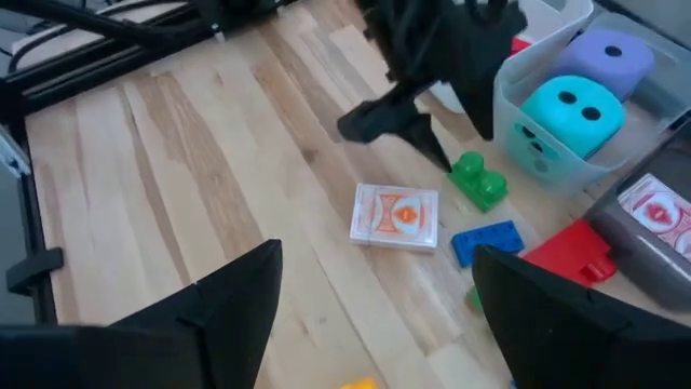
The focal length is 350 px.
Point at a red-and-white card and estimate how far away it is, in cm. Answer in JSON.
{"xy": [661, 210], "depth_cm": 33.7}
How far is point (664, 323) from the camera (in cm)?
6.1
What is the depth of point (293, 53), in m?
0.532
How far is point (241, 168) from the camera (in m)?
0.445
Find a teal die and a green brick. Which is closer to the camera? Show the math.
Teal die: pixel (572, 106), depth ≈ 34.7 cm
Green brick: pixel (481, 183), depth ≈ 38.4 cm
Comparison: 34.7 < 38.4
Answer: teal die
